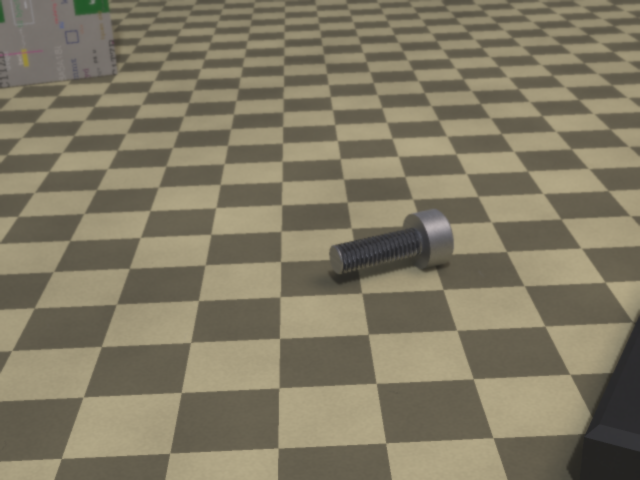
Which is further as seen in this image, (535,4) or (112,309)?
(535,4)

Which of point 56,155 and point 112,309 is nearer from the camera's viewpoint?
point 112,309

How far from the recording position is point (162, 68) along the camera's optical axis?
1.543 feet

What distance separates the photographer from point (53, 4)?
17.19 inches

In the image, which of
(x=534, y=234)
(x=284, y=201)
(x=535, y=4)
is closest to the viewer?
(x=534, y=234)

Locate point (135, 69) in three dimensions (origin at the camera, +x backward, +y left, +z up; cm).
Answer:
(-47.0, 9.5, 8.7)

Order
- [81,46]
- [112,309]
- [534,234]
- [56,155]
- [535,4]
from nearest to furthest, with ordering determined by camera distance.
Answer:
[112,309], [534,234], [56,155], [81,46], [535,4]

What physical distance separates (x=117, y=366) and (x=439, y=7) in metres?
0.448

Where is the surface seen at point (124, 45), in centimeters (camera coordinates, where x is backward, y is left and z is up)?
(-52.5, 11.2, 11.1)

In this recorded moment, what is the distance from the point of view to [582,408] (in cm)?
18.8

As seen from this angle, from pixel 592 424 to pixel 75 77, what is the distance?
13.98 inches

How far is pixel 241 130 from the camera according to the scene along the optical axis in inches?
14.52

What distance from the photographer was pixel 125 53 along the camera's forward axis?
0.505m

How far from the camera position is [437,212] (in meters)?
0.245

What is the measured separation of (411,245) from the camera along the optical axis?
0.796 feet

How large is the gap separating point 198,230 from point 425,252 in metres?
0.074

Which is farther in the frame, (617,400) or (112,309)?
(112,309)

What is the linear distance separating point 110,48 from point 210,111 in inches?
3.55

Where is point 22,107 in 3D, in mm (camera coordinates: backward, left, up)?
(-411, 133, 59)

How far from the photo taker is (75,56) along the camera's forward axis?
44.9 cm

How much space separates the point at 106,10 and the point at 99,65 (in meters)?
0.027

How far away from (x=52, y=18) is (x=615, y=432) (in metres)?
0.361

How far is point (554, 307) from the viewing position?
227mm
